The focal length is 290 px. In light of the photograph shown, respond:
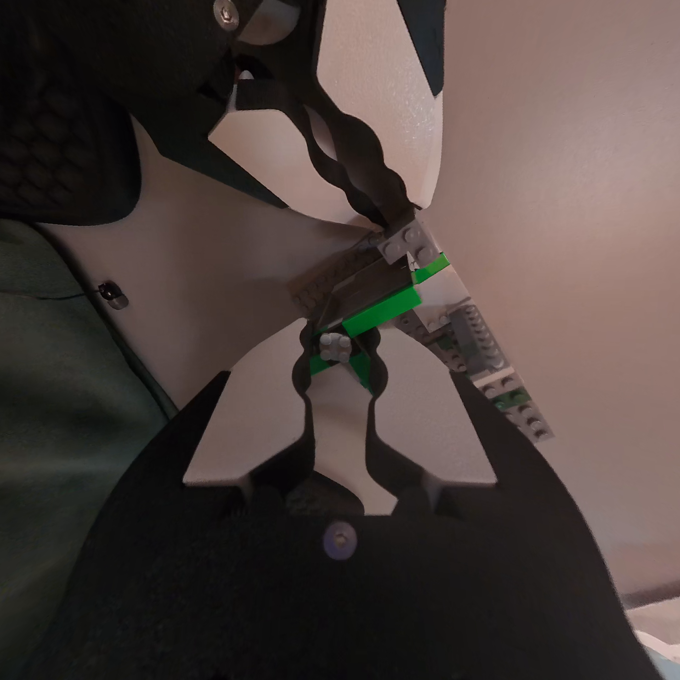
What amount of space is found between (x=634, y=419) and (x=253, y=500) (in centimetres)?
26.2

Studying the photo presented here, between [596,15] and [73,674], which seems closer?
[73,674]

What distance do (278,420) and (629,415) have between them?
24.8 cm

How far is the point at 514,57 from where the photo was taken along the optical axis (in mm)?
125

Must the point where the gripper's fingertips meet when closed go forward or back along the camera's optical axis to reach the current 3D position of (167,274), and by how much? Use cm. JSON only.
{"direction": "forward", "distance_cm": 6.6}

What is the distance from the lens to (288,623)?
0.04 meters

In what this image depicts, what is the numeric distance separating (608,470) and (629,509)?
0.172ft

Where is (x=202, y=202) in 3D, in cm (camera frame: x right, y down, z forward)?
(-8.7, -8.7, 18.1)

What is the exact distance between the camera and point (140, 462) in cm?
6.6

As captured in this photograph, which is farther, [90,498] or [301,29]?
[90,498]

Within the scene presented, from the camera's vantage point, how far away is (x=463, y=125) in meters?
0.14

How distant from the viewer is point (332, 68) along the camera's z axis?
0.08m

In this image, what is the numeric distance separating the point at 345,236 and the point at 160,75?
0.11 meters

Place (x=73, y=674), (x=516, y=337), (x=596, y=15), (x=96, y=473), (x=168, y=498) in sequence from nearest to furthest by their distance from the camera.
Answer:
(x=73, y=674)
(x=168, y=498)
(x=596, y=15)
(x=516, y=337)
(x=96, y=473)

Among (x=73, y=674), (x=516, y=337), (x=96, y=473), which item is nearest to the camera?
(x=73, y=674)

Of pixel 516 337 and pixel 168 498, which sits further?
pixel 516 337

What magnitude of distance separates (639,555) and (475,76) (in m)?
0.41

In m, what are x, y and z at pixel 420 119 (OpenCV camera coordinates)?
(0.028, -0.077, 0.099)

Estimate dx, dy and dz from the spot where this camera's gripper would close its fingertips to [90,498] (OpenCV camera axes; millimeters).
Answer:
(-177, 121, 59)

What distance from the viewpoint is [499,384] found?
120mm

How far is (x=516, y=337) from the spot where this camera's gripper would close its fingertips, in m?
0.12

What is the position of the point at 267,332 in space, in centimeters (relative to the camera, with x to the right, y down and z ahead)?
(-5.6, -0.6, 22.0)

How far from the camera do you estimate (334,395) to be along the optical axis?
0.781 ft

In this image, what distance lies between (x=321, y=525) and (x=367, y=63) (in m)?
0.12

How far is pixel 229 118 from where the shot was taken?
9.5 centimetres

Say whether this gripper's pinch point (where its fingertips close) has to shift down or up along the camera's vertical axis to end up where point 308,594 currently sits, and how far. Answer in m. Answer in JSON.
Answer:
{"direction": "down", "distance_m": 0.047}

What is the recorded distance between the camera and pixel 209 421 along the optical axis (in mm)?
76
